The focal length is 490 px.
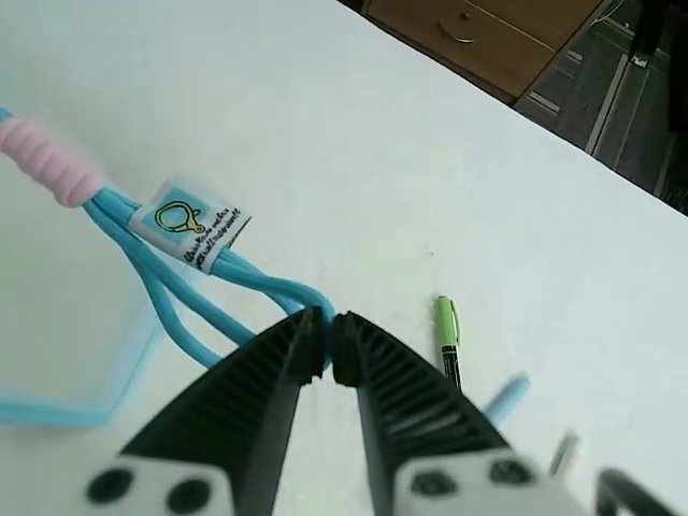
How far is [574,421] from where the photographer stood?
37.9 centimetres

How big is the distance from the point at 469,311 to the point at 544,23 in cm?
103.9

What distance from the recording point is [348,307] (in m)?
0.377

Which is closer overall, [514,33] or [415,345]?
[415,345]

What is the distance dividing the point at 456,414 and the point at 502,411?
0.306 metres

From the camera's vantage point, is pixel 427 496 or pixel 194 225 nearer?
pixel 427 496

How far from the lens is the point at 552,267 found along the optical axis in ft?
1.390

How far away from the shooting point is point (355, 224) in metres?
0.403

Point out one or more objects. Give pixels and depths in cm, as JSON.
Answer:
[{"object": "green pen", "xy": [446, 340], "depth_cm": 37.7}, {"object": "blue pen", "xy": [504, 399], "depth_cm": 37.5}]

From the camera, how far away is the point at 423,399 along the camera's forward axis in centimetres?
10.0

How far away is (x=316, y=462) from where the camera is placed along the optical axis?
335 millimetres

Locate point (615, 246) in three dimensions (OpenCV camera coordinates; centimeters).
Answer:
(25.0, -0.5, 44.3)

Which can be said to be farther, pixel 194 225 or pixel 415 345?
pixel 415 345

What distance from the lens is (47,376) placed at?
323mm

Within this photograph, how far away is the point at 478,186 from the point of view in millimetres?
438

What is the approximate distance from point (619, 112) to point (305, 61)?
1.554 meters

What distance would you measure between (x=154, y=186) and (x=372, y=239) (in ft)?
0.583

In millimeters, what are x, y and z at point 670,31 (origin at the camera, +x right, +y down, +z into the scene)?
(1244, -827, 1817)
